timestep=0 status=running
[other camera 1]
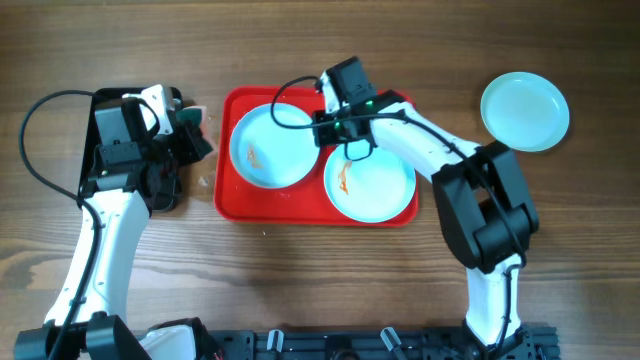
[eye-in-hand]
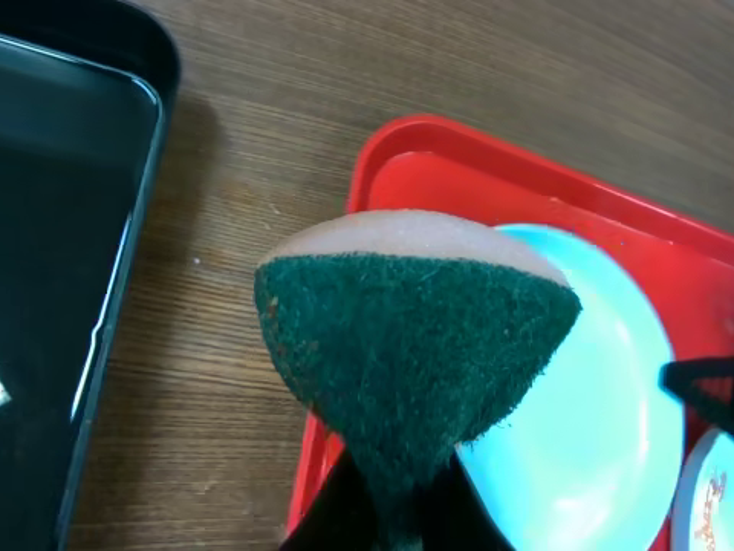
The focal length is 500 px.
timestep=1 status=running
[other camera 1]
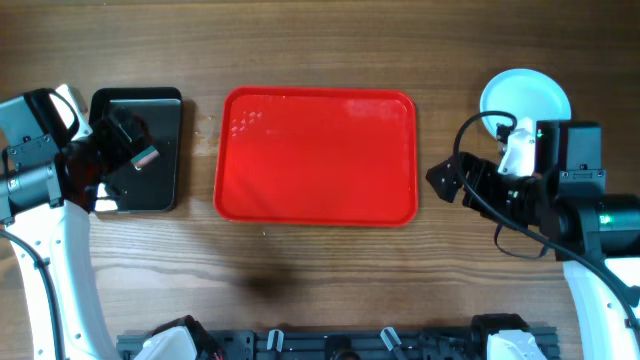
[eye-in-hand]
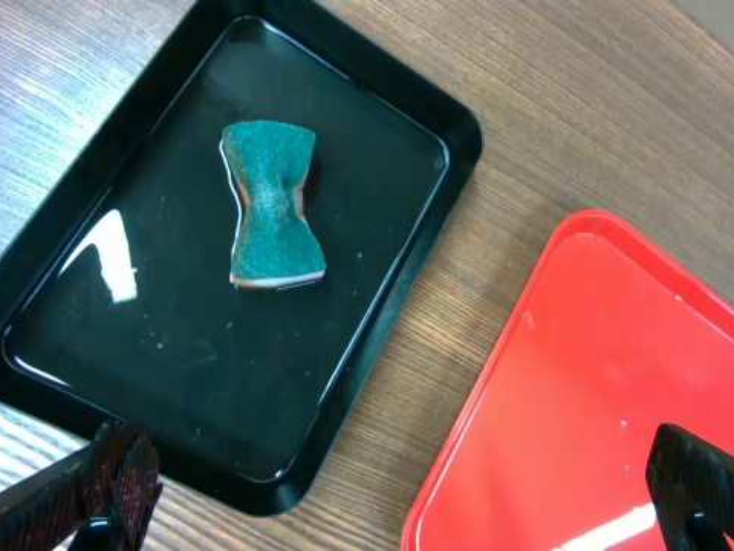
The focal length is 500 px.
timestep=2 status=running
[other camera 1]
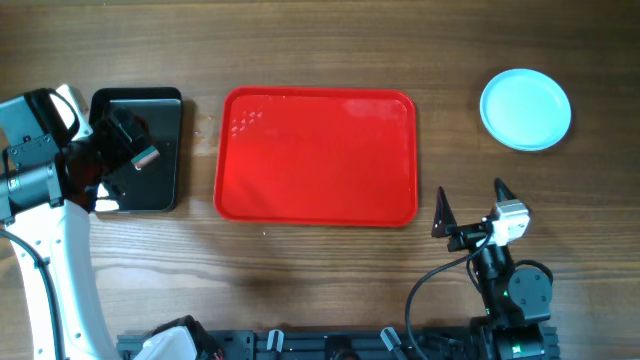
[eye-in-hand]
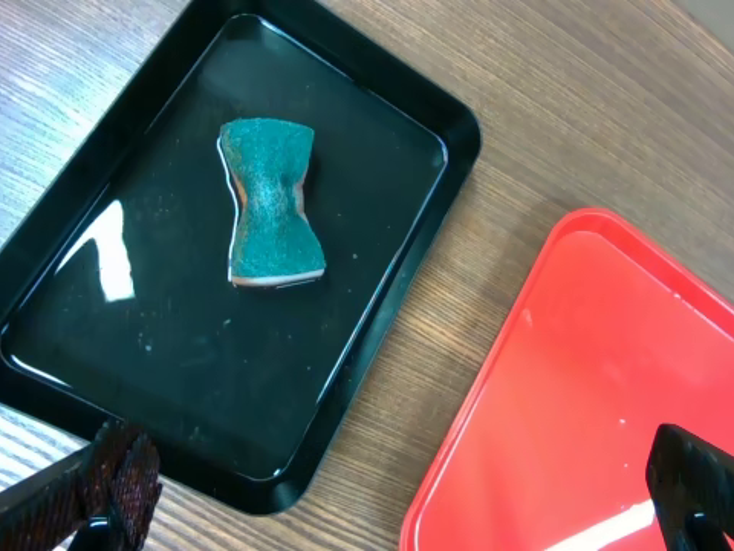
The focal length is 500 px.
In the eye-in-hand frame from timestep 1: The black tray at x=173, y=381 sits 293 millimeters from the camera.
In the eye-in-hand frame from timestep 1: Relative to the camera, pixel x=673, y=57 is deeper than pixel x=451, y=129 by 82 millimeters.
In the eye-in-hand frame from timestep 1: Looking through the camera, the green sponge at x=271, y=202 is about 285 millimeters away.
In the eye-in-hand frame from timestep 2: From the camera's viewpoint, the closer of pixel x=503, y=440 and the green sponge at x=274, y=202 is the green sponge at x=274, y=202.
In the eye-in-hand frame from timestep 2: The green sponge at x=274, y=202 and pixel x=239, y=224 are 24 millimeters apart.
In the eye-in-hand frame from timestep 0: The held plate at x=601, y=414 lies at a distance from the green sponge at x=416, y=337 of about 246 millimeters.
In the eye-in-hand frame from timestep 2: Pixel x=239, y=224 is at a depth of 287 millimeters.
